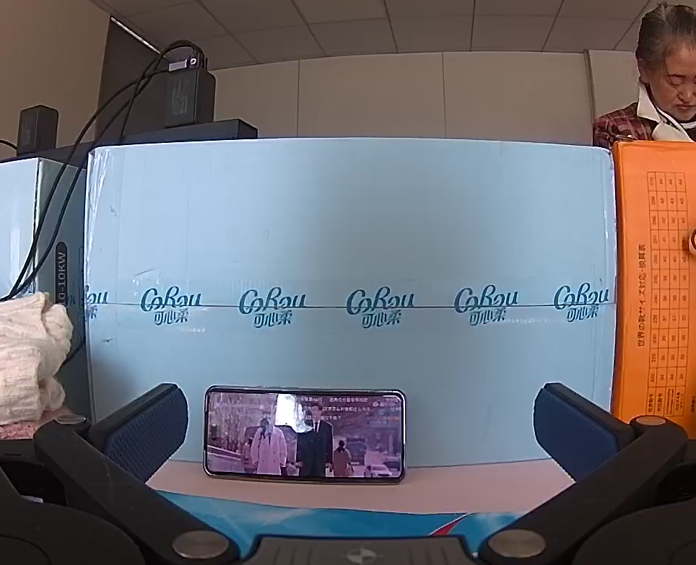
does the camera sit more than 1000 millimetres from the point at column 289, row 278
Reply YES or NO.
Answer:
NO.
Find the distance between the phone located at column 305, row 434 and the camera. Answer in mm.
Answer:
426 millimetres.
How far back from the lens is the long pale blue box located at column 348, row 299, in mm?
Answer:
444 millimetres.
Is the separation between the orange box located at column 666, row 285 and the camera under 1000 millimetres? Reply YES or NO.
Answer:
YES.
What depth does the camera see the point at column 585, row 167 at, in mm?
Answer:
443 millimetres.
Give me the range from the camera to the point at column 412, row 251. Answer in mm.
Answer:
443 millimetres.
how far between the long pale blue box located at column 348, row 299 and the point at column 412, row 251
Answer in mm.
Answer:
66 millimetres.
